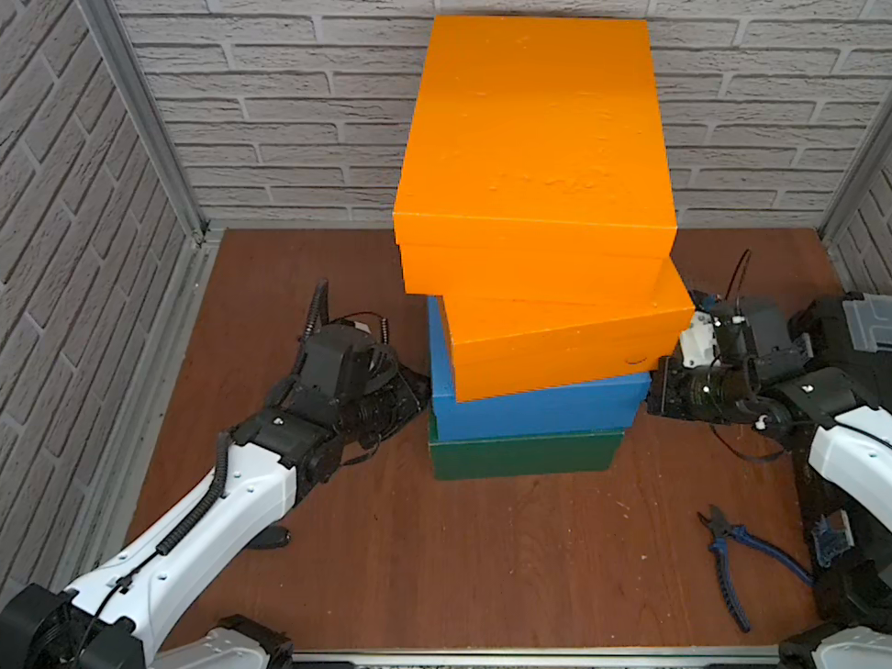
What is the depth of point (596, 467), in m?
0.933
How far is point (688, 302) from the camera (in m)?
0.677
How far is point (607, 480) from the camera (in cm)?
93.1
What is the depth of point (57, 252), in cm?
86.3
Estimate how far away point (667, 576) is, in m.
0.848
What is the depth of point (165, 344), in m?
1.109
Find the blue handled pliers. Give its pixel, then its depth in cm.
(722, 530), 87.2 cm
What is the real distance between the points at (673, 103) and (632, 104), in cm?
43.7
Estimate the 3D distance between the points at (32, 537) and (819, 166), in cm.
131.5
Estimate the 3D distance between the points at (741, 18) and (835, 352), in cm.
49.4
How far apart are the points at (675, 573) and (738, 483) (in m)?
0.165
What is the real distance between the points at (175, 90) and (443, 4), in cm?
44.9
